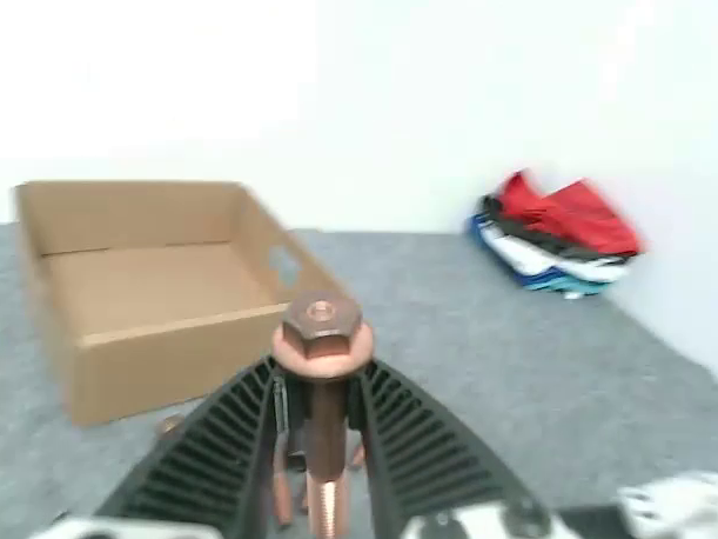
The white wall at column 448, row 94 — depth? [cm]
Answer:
60.8
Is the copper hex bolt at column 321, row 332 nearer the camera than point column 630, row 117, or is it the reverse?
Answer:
copper hex bolt at column 321, row 332
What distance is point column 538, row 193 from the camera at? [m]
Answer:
0.780
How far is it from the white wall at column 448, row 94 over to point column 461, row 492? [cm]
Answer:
58.4
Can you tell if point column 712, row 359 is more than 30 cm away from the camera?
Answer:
Yep
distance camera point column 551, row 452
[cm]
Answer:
43.0
